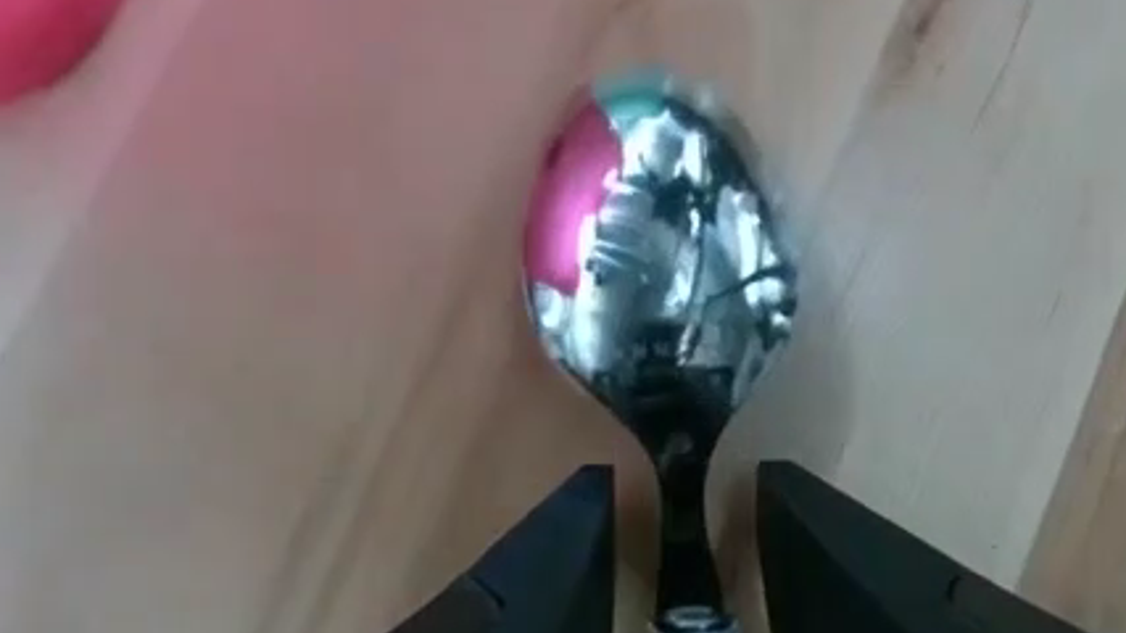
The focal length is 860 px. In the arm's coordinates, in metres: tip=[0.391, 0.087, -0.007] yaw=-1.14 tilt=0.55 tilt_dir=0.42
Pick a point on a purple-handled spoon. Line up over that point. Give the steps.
Purple-handled spoon: pixel (657, 299)
Spot straight below the gripper: (696, 506)
Error right in the image ≈ -0.005 m
Error up in the image ≈ 0.022 m
Image right, in the arm's axes = (cos(yaw), sin(yaw)) = (cos(-1.14), sin(-1.14)) = (0.418, -0.909)
Image up, in the arm's axes = (-sin(yaw), cos(yaw)) = (0.909, 0.418)
Move = error right × image right + error up × image up = -0.005 × (0.418, -0.909) + 0.022 × (0.909, 0.418) = (0.018, 0.014) m
Goal = tip + move = (0.391, 0.087) + (0.018, 0.014) = (0.409, 0.101) m
Length of the move = √(0.018² + 0.014²) = 0.023 m
Lined up before the move (within 0.02 m)? 0.023 ≥ 0.02, so no
